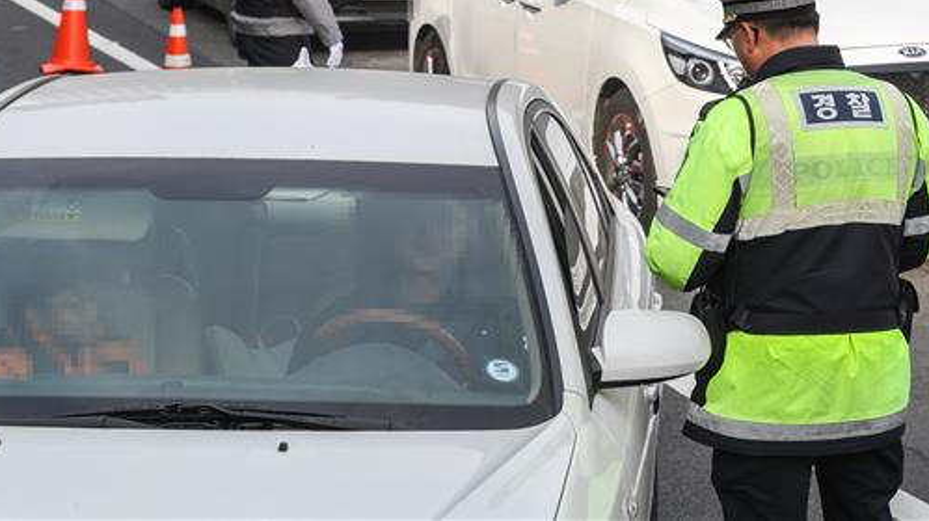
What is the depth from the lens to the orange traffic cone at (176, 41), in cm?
1417.2
